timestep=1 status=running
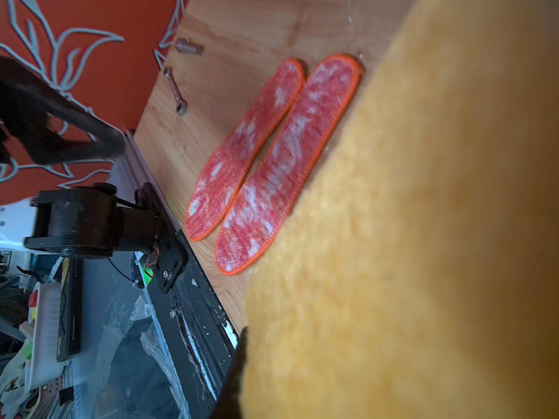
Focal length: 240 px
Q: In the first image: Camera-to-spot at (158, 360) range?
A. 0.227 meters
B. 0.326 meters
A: B
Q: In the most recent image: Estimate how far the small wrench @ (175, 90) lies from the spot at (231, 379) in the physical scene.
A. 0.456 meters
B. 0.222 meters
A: A
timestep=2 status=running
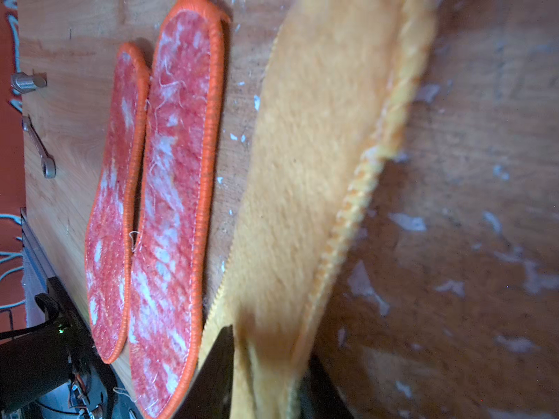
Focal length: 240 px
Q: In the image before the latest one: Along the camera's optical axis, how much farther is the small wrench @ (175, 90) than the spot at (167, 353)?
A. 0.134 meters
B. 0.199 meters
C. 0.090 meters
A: C
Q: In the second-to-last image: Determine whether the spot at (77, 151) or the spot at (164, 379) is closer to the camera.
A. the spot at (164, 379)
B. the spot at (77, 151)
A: B
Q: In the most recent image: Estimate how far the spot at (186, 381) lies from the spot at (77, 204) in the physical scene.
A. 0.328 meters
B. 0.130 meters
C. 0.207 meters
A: C
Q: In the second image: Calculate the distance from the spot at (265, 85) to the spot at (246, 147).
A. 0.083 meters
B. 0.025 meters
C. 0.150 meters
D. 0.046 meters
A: B
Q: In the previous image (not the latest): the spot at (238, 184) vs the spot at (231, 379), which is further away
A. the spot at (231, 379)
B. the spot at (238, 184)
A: B
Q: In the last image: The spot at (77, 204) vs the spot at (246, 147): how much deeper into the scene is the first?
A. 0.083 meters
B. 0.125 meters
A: B
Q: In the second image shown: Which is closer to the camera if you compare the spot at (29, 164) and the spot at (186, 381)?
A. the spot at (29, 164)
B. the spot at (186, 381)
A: B
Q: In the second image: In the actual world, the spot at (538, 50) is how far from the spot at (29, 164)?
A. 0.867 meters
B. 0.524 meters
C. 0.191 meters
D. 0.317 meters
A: B
